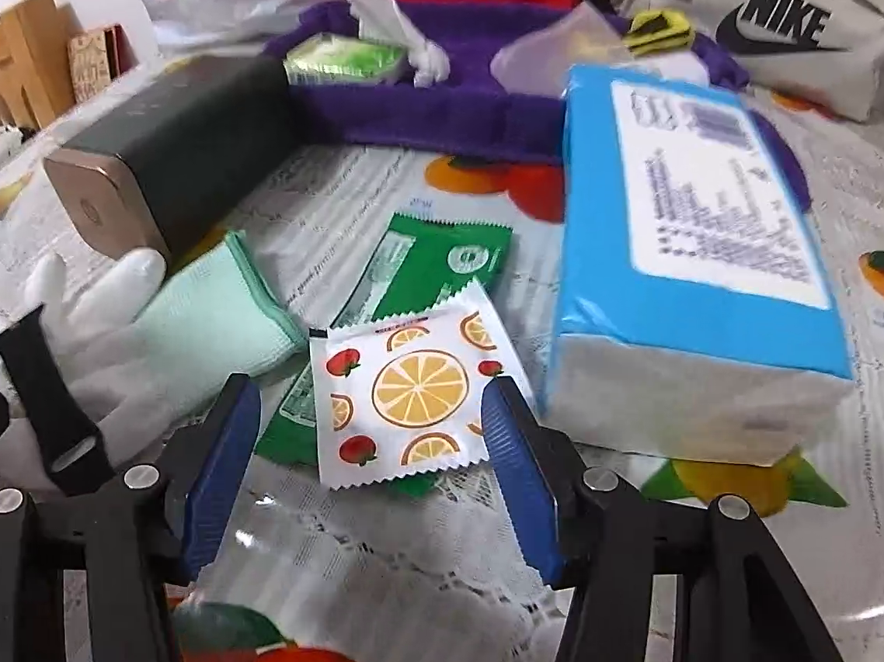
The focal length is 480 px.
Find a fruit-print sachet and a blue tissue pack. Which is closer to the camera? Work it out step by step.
Fruit-print sachet: at (398, 384), depth ≈ 14.7 cm
Blue tissue pack: at (700, 335), depth ≈ 8.8 cm
Comparison: 8.8 < 14.7
Closer: blue tissue pack
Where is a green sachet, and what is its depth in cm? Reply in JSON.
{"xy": [419, 265], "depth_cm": 19.5}
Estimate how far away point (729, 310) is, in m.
0.09
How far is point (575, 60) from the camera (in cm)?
24.9
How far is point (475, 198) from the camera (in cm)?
22.5
